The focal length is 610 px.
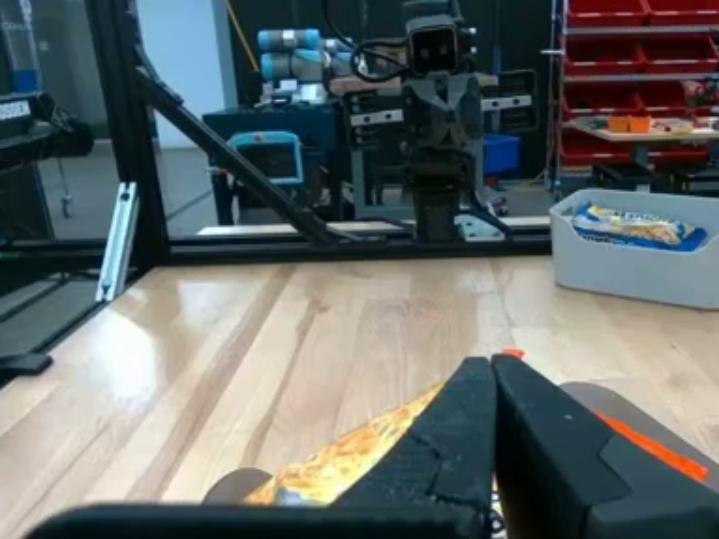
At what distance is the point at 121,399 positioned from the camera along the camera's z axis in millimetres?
486

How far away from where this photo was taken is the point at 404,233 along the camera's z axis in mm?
795

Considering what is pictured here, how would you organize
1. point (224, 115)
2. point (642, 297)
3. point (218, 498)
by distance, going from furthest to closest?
point (224, 115) → point (642, 297) → point (218, 498)

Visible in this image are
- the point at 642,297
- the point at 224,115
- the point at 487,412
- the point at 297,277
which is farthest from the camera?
the point at 224,115

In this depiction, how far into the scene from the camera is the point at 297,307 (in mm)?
635

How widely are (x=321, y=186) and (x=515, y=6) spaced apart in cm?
175.2

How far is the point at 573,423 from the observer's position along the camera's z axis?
0.074 meters

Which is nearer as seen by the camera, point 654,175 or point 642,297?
point 642,297

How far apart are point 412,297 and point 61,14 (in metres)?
4.008

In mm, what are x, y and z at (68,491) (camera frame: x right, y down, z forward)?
(-175, 134, 386)

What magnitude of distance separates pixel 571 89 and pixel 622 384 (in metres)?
3.577

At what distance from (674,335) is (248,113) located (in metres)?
2.471

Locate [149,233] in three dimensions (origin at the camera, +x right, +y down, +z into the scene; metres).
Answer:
(-0.254, -0.043, 0.777)

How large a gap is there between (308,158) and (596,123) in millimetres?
1533

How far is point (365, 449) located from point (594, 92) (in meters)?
3.830

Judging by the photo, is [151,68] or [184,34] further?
[184,34]

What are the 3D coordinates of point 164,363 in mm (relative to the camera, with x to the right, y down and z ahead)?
(-164, 80, 539)

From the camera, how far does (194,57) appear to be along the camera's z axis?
13.080 ft

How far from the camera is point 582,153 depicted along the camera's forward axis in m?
3.424

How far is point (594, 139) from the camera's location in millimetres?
3336

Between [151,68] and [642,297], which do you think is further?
[151,68]

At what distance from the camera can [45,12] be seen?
12.648ft

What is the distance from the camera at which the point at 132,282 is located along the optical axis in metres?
0.742
